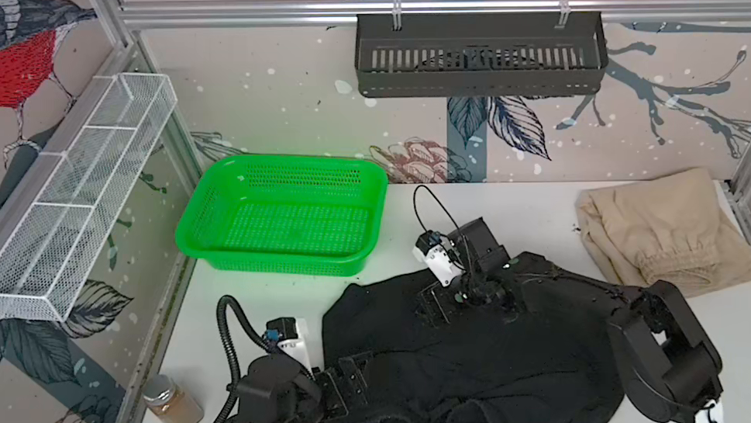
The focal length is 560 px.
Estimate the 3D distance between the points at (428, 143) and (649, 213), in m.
0.473
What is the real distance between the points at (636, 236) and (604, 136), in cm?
22.8
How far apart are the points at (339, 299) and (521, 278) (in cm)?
40.8
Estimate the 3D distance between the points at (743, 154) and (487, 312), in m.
0.709
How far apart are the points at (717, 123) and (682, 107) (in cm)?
8.7
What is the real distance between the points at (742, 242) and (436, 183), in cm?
64.1
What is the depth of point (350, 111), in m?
1.127
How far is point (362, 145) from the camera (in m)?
1.191
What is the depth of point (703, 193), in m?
1.150
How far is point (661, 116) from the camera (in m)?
1.146
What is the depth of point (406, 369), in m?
0.915
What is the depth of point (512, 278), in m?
0.752
